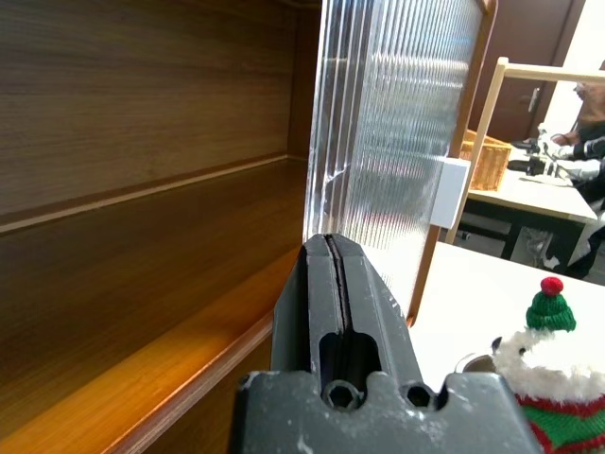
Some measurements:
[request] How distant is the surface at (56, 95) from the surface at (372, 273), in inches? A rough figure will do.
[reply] Approx. 11 inches
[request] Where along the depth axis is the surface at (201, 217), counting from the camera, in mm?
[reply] Approx. 334 millimetres
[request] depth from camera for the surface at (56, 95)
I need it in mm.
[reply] Approx. 265 millimetres
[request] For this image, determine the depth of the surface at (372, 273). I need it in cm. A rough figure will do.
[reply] Approx. 9 centimetres
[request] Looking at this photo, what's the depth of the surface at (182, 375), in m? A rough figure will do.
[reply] Approx. 0.16 metres
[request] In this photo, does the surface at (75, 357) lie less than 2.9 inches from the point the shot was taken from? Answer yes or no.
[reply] No
